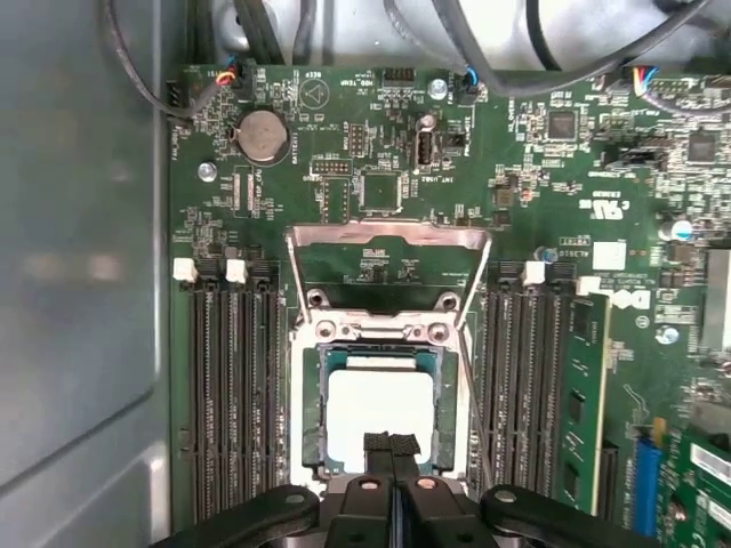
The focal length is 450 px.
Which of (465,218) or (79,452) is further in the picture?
(465,218)

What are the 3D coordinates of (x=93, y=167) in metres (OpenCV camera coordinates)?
(-0.087, -0.036, 0.143)

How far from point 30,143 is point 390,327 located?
5.23 inches

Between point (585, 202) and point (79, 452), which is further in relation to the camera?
point (585, 202)

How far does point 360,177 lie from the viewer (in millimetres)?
190

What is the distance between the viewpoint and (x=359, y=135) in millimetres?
188

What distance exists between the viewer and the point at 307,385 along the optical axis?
19.4 centimetres

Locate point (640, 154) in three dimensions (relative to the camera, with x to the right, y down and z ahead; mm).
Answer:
(110, -50, 180)

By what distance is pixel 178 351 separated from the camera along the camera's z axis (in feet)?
0.639

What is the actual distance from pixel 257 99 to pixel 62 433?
0.460 ft

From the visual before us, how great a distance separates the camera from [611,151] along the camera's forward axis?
0.615 ft

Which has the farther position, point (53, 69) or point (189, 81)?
point (189, 81)

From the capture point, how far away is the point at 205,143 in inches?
7.47

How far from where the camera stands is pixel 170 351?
0.641 feet

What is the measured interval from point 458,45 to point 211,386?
164 millimetres

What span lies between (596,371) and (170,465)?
0.182 m

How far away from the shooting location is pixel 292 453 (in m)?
0.197

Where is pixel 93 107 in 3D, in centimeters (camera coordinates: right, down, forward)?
(-8.7, -5.5, 14.2)

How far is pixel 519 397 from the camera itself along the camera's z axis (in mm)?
192

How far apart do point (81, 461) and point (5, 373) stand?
0.046m

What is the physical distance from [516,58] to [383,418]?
16.6 centimetres
